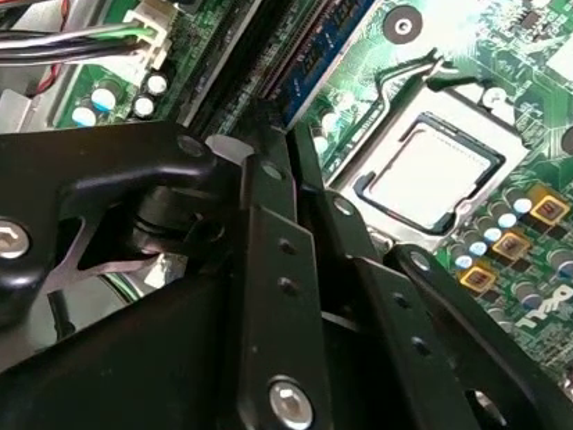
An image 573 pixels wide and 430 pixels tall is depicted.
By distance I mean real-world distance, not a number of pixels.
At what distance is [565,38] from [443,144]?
48mm

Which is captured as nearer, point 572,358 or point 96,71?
point 96,71

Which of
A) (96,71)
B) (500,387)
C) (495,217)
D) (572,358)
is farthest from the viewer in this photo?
(572,358)

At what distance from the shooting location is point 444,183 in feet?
0.637

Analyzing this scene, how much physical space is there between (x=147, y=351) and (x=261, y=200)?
0.158 feet

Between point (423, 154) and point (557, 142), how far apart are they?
46 mm

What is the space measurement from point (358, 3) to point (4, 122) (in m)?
0.128

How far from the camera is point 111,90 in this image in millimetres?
168

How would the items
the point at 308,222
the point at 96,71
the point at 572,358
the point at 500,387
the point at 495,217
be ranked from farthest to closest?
the point at 572,358 > the point at 495,217 > the point at 96,71 > the point at 308,222 > the point at 500,387

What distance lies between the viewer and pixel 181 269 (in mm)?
116

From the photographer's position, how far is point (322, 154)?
0.190 meters

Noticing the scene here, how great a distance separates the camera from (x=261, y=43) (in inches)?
6.46

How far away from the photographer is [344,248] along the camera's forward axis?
0.115 m

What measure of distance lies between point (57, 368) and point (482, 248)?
176mm

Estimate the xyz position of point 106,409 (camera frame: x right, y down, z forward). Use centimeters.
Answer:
(-2.0, 2.2, 6.2)

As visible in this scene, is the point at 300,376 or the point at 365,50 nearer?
the point at 300,376

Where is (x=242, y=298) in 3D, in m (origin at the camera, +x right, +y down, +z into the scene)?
(-0.007, 0.012, 0.080)

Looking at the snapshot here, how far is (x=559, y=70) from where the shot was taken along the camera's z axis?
0.177 meters

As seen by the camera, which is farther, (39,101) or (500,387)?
(39,101)

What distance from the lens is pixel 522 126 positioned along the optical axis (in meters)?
0.188

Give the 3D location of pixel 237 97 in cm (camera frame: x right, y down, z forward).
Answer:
(-1.6, -3.8, 17.4)

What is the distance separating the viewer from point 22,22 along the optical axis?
17.1 centimetres

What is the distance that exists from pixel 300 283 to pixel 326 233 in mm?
32
